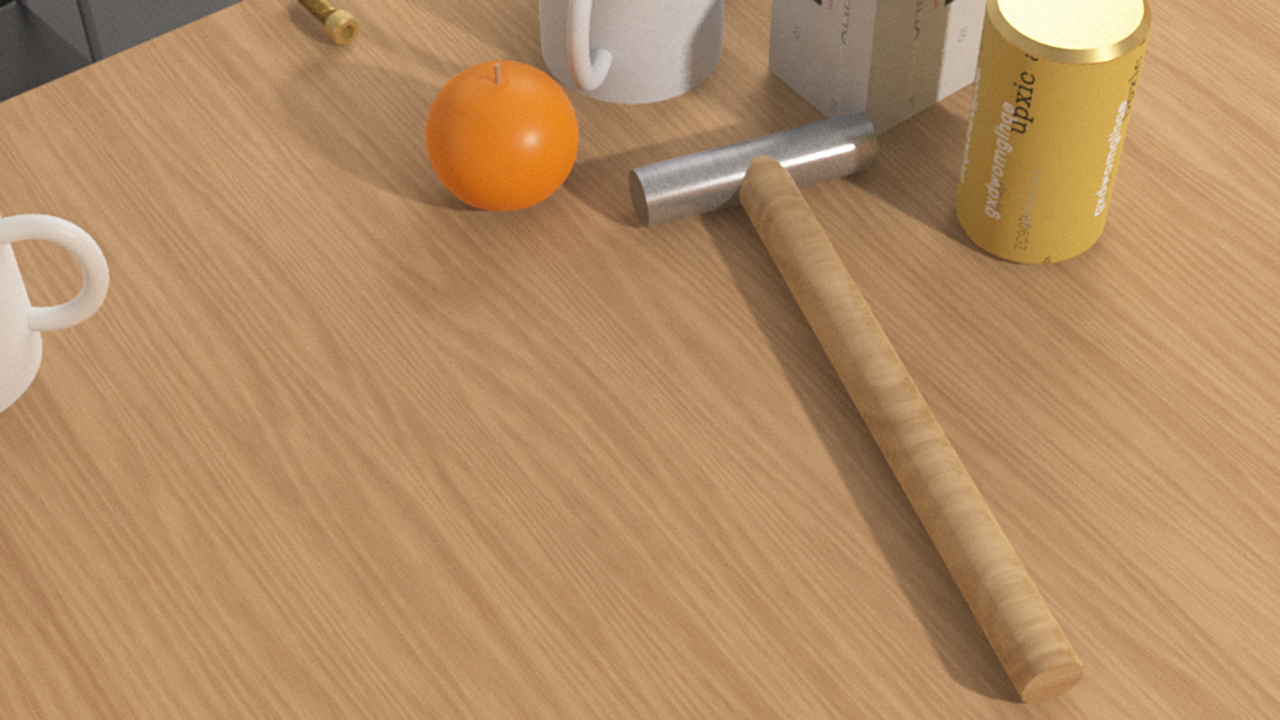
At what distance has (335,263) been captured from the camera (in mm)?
907

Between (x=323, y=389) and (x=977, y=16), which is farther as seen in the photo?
(x=977, y=16)

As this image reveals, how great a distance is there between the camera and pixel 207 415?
0.850m

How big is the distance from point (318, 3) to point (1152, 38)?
1.332 ft

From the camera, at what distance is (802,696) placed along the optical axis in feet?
2.494

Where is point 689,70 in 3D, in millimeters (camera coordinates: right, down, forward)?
(23, -136, 972)

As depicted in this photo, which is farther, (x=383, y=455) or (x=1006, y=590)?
(x=383, y=455)

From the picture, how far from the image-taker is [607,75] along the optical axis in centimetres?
96.4

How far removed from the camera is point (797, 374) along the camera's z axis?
0.863m

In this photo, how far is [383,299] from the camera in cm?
89.2

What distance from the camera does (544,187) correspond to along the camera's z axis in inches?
35.47

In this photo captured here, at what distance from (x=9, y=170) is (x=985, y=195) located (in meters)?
0.441

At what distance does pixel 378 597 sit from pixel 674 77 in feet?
1.014

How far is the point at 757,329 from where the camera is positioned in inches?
34.65

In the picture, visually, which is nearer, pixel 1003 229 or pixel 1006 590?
pixel 1006 590

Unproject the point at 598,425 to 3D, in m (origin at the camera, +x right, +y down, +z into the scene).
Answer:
(-0.017, 0.027, 0.845)

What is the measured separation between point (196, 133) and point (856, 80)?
1.005ft
